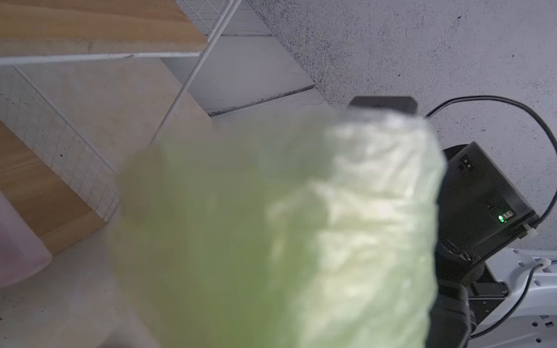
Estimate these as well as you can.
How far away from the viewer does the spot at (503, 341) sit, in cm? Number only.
32.8
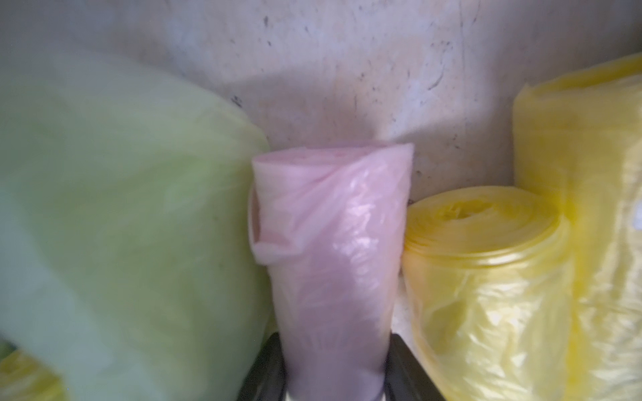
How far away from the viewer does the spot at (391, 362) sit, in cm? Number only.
8.0
